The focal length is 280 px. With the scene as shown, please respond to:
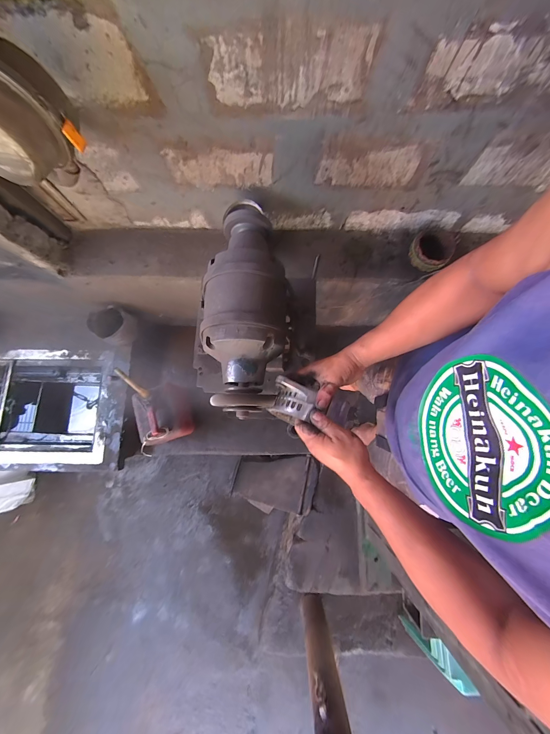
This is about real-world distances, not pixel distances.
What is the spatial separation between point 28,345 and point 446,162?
1.916m

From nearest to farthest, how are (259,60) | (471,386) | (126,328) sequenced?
1. (471,386)
2. (259,60)
3. (126,328)

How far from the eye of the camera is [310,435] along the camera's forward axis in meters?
0.466

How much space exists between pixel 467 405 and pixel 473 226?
1104 millimetres

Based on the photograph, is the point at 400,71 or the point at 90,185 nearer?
the point at 400,71

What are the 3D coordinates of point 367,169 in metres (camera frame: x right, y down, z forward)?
(0.271, -0.578, 0.805)

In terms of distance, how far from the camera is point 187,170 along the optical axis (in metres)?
0.787

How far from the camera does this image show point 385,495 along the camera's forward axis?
0.418m

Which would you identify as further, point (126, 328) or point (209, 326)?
point (126, 328)

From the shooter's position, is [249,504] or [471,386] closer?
[471,386]

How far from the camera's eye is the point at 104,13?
0.473 m

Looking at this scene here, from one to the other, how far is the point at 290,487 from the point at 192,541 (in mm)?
1230

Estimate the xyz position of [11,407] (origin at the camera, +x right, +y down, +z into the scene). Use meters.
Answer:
(-1.411, 0.215, 1.472)

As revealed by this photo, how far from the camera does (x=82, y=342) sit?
54.76 inches

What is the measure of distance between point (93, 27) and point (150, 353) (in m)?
1.146

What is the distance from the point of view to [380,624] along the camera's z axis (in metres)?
1.835

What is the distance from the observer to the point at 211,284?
0.511 metres

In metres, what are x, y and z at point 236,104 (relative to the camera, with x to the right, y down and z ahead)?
(-0.086, -0.585, 0.614)

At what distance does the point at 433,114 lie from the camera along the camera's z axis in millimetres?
675

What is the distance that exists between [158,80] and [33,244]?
66.1 centimetres

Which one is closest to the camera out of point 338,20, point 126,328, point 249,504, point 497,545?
point 497,545

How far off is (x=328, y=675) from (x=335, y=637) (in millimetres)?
742

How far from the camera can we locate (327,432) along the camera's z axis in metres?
0.462
